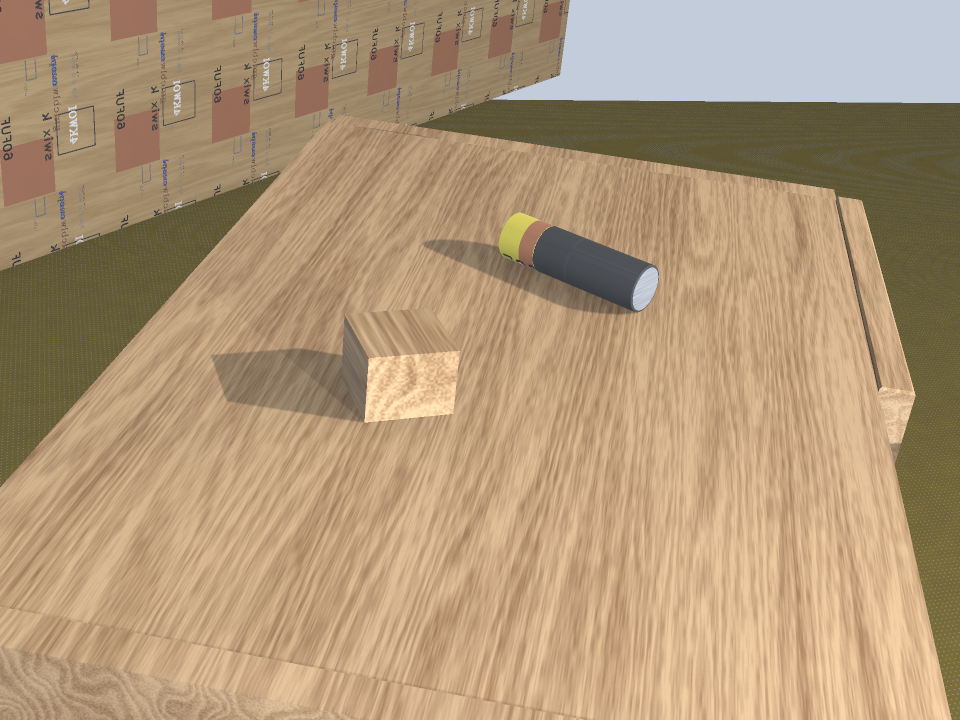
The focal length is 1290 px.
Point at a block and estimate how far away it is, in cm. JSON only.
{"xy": [399, 364], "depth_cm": 43.3}
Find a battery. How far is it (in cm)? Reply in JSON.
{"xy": [579, 262], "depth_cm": 53.9}
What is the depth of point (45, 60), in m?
3.34
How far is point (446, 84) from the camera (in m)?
4.93
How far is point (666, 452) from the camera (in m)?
0.44
